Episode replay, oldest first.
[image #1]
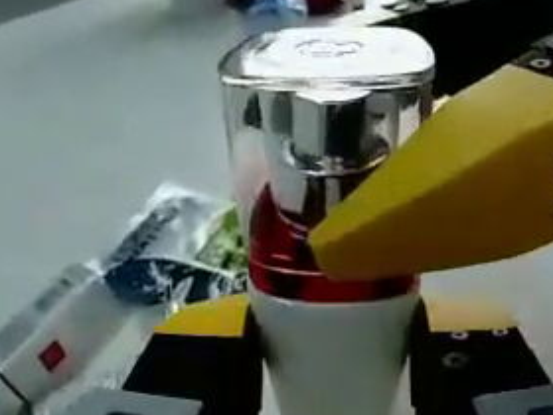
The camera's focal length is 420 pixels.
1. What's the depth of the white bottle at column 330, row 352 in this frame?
Approximately 3.6 in.
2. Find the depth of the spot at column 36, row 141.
Approximately 15.0 in.
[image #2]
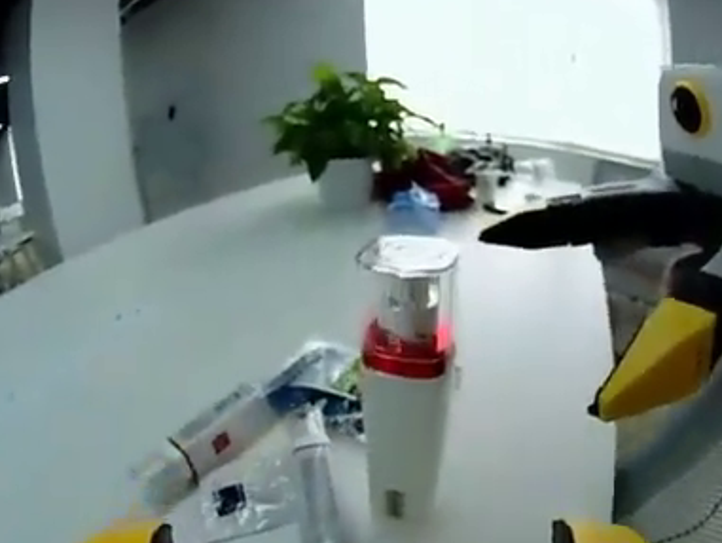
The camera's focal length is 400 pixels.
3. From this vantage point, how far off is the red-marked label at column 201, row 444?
Approximately 9.8 in.
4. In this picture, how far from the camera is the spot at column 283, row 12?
Approximately 86.9 in.
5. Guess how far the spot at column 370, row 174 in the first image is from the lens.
Approximately 2.6 in.
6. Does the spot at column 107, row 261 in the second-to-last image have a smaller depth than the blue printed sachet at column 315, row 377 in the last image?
Yes.
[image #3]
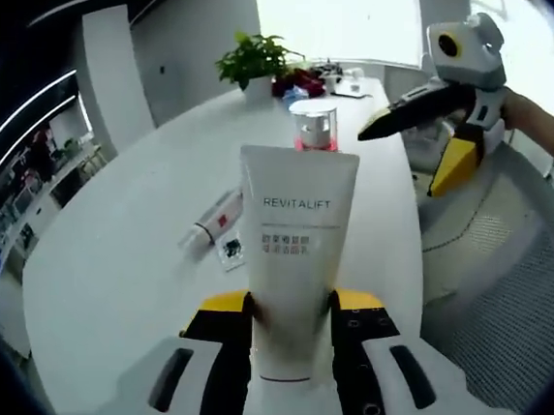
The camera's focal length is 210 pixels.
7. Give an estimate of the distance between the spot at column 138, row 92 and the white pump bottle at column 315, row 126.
Approximately 115.4 in.
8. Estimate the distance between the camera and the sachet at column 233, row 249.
Approximately 10.5 in.
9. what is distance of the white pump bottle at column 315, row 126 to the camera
Approximately 6.0 in.
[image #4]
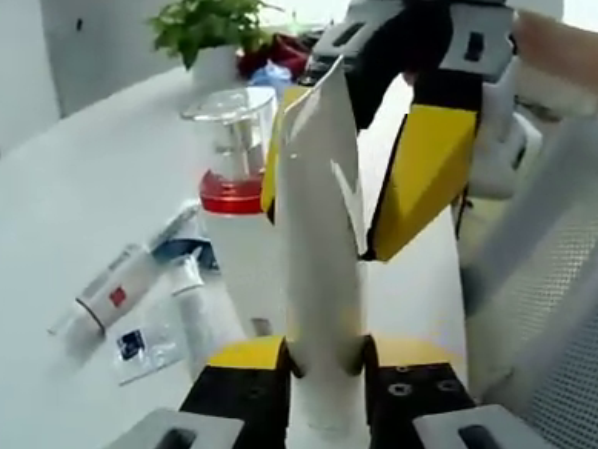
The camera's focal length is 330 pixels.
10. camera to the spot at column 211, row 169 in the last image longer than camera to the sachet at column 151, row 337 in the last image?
No.
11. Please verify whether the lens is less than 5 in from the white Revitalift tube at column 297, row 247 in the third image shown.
Yes.
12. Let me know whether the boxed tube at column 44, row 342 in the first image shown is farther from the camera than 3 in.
Yes.
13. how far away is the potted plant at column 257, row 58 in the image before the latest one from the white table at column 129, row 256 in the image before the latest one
Approximately 33.2 in.
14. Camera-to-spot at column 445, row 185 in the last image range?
Approximately 3.6 in.
